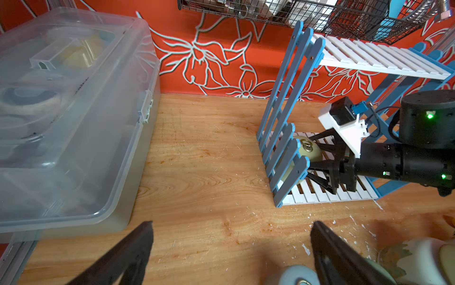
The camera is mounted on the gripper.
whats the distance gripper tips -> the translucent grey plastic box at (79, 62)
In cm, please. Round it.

Roughly 32 cm.

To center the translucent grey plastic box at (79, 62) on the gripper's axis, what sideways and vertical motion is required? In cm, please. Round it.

24 cm left, 7 cm up.

